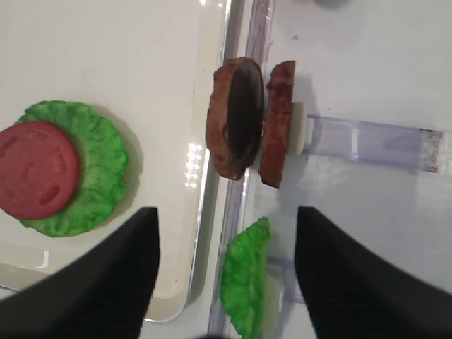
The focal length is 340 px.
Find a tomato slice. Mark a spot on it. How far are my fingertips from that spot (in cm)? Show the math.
Where the fingertips would meet: at (226, 229), depth ≈ 12.2 cm
Tomato slice: at (39, 165), depth ≈ 29.5 cm
Forward = object depth - fingertip depth = 29.5 - 12.2 = 17.3 cm
Right of the fingertips ≈ -15.9 cm
Down from the fingertips ≈ -1.9 cm
Distance = √(forward² + right² + down²) = √(17.3² + (-15.9)² + (-1.9)²) = 23.6 cm
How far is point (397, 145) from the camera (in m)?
0.286
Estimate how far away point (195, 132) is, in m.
0.308
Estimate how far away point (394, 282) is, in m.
0.072
